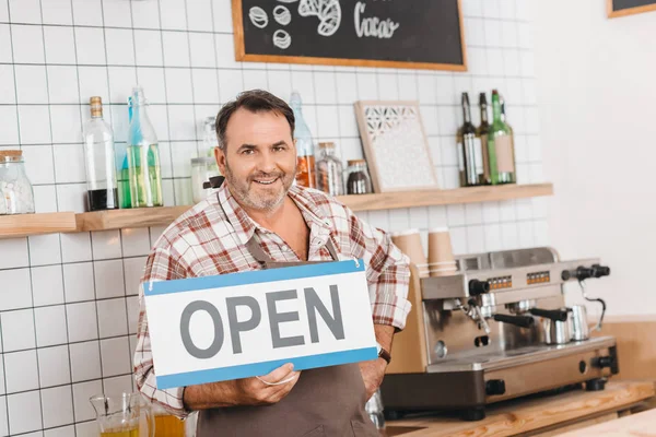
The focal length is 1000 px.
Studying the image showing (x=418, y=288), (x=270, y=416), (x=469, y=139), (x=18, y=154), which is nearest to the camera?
(x=270, y=416)

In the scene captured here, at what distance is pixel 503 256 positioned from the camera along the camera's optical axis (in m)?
3.64

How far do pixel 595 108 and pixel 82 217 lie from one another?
6.90 feet

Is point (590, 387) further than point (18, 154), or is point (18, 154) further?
point (590, 387)

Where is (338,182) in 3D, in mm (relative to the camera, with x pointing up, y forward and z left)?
(116, 3256, -34)

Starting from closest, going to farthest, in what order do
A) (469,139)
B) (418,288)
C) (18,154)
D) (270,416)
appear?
(270,416), (18,154), (418,288), (469,139)

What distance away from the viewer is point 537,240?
405 cm

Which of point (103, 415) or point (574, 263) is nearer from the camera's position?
point (103, 415)

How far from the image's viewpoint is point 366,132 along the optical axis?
347 centimetres

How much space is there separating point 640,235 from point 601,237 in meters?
0.17

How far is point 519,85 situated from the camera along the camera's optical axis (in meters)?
4.03

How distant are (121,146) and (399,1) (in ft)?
4.16

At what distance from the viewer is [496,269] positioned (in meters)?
3.13

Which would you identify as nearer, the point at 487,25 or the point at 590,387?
the point at 590,387

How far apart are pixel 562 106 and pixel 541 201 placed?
39 cm

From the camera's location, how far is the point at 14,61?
271 cm

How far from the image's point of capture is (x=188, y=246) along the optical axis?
2193 millimetres

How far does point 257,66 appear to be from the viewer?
127 inches

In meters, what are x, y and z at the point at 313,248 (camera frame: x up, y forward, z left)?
(-0.07, 2.33, 0.03)

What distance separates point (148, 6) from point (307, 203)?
3.15 feet

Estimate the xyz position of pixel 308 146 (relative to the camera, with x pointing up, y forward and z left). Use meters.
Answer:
(0.23, 3.18, 0.06)

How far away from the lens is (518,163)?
13.1 feet

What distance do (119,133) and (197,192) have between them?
0.92ft
